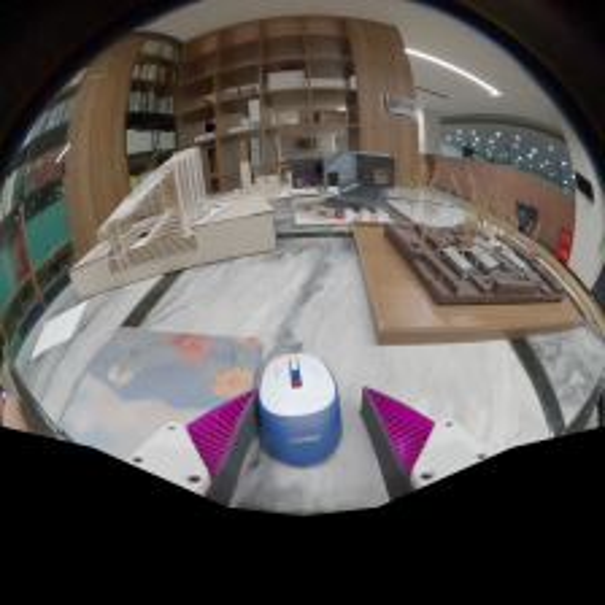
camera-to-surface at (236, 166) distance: 2.95 meters
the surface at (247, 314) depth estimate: 0.32 meters
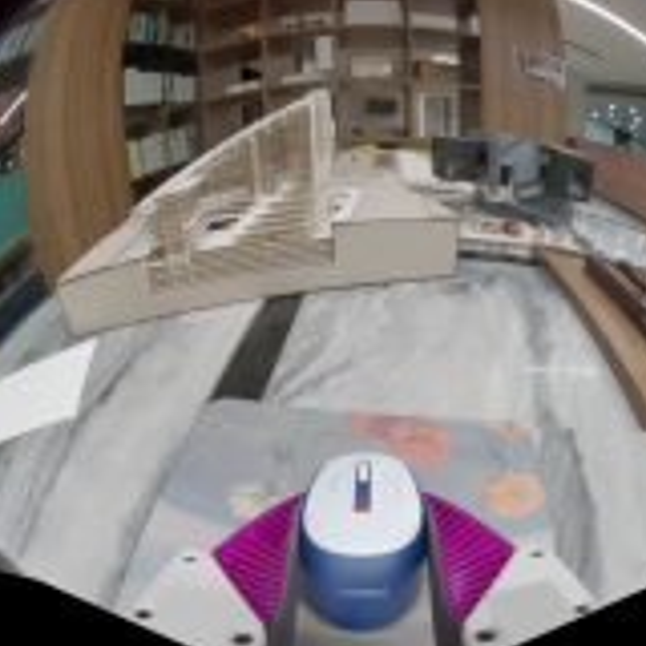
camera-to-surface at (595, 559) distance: 0.13 meters
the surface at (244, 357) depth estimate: 0.34 meters
